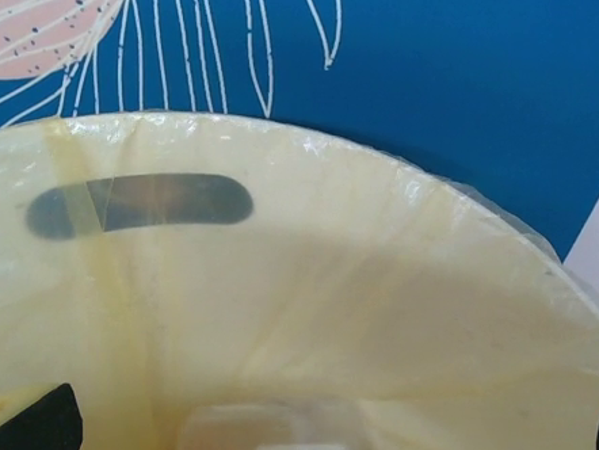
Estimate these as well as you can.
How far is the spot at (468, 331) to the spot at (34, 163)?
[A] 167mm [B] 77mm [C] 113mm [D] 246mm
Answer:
A
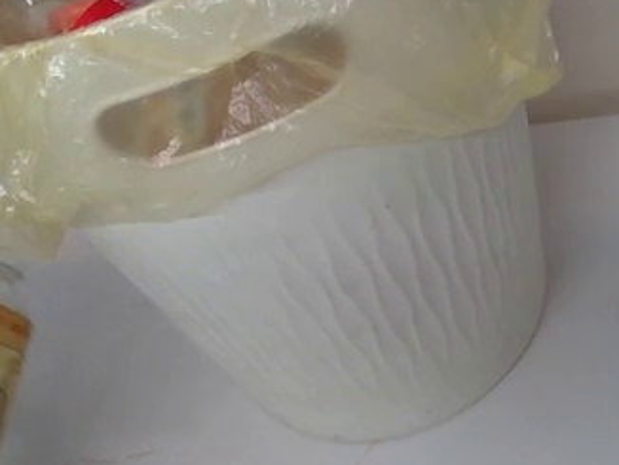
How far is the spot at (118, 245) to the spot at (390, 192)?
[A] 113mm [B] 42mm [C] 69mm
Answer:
A
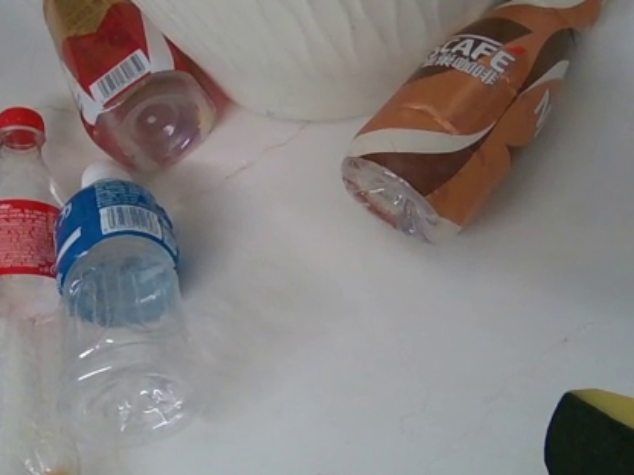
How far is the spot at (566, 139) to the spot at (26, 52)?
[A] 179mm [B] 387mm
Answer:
B
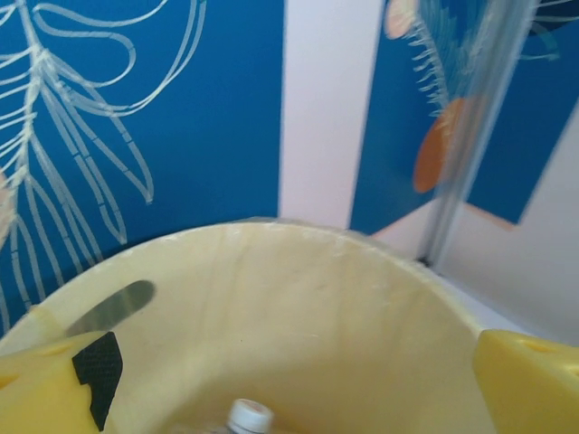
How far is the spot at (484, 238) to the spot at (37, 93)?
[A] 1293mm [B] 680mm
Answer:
B
